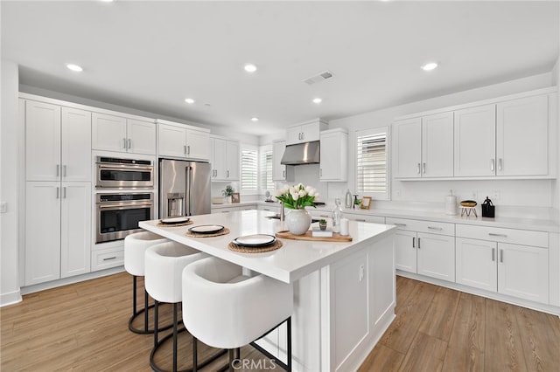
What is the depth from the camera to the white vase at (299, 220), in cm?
183.5
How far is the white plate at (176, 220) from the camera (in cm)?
243.6
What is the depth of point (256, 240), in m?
1.619
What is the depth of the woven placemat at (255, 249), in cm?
148.9
